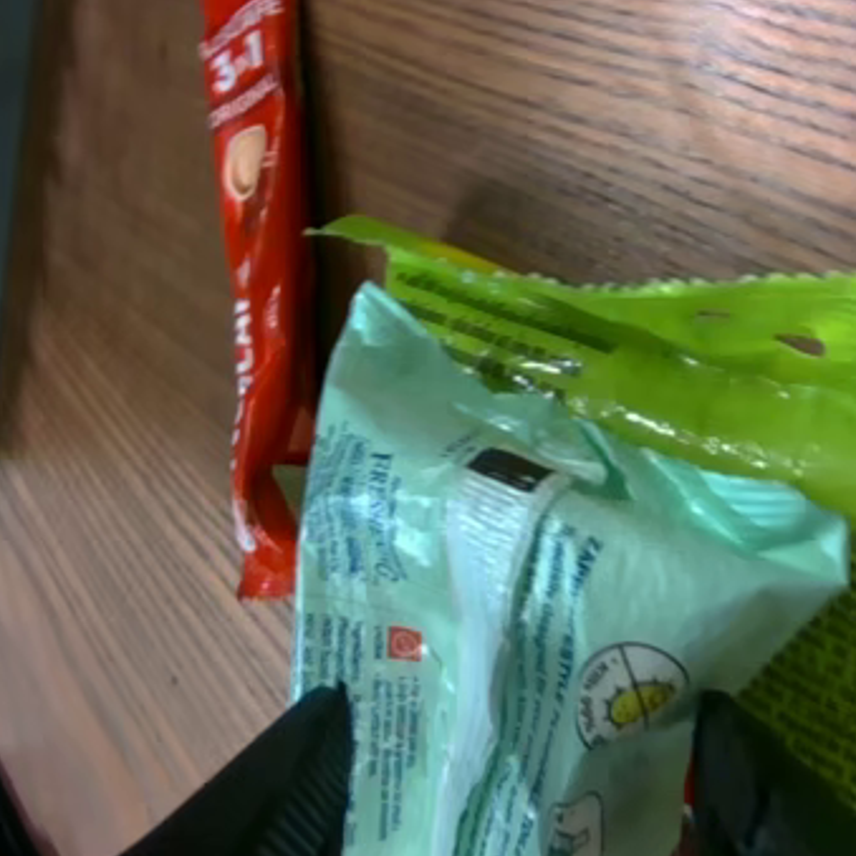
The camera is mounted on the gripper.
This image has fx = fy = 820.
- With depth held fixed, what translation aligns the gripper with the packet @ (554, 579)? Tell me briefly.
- Centering the claw on the packet @ (554, 579) means moving it 0.004 meters right and 0.021 meters up.
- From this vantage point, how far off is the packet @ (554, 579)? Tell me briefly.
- The depth of the packet @ (554, 579) is 0.085 meters.
